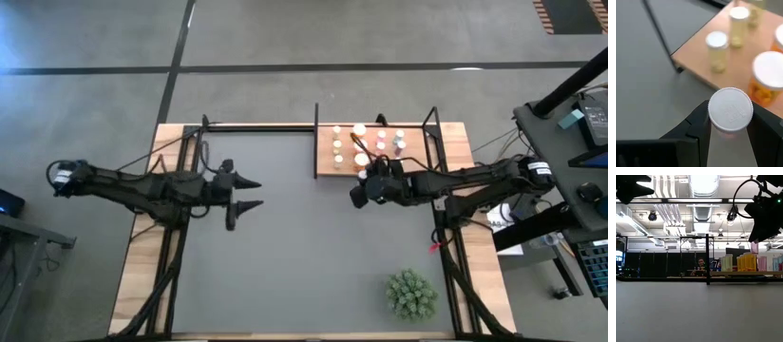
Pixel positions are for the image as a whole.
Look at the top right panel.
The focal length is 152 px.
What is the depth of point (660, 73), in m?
0.285
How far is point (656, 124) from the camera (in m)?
0.239
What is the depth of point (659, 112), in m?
0.248
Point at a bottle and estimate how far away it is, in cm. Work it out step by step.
Location: (730, 110)
Opposite edges: (730, 87), (730, 133)
Apparent size = 133 - 87 = 46 px
Physical size ≈ 2.7 cm
Depth = focal length * physical size / apparent size = 152 * 2.7 / 46 = 8.9 cm
